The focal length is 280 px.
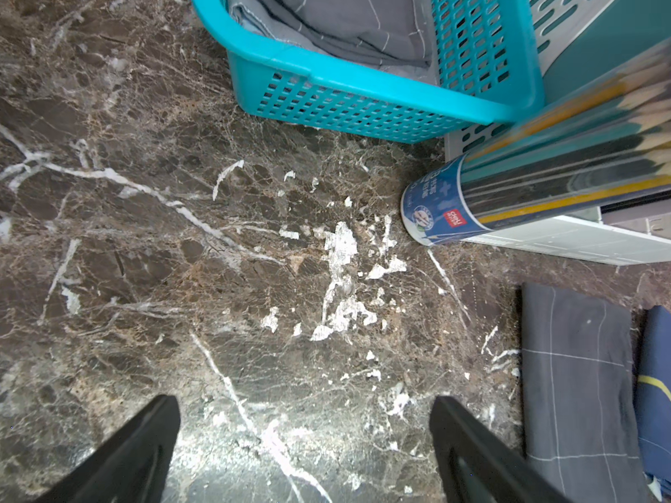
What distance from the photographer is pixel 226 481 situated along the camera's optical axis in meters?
0.195

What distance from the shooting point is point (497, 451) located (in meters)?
0.077

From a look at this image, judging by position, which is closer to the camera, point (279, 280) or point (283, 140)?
point (279, 280)

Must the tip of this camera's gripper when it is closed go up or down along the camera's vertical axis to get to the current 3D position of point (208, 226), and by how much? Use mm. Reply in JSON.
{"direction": "up", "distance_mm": 68}

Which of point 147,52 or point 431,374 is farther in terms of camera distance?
point 431,374

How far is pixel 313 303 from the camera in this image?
244 millimetres

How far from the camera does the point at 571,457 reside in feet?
1.116

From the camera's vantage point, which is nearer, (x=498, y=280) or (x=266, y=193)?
(x=266, y=193)

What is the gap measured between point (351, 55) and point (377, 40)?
0.077ft

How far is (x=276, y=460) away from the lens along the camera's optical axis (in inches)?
8.36

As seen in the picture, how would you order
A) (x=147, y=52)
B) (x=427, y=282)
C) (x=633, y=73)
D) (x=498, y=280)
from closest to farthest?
(x=633, y=73) → (x=147, y=52) → (x=427, y=282) → (x=498, y=280)

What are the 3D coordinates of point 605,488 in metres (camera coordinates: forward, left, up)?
(0.359, -0.305, -0.253)

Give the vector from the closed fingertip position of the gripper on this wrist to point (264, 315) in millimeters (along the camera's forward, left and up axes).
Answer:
(129, 48, 2)

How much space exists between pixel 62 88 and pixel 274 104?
15.3 centimetres

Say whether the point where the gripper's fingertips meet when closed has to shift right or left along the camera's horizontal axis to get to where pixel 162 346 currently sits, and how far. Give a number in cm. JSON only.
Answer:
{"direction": "left", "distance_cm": 11.3}

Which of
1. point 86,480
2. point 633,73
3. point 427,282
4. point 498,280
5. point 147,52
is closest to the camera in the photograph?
point 86,480

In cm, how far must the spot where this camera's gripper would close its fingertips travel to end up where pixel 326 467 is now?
17.6

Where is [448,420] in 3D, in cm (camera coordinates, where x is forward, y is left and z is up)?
(9.7, -3.6, -5.2)

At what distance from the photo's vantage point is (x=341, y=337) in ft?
0.824

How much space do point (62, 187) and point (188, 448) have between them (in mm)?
192

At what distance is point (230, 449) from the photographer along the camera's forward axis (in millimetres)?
199

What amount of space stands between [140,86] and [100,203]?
94 mm

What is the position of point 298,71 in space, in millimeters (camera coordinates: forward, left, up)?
(152, 21, 92)

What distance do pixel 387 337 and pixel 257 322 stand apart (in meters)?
0.124

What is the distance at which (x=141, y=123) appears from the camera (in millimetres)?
203

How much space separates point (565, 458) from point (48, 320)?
49.5cm

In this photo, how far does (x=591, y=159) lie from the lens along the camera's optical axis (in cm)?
16.6
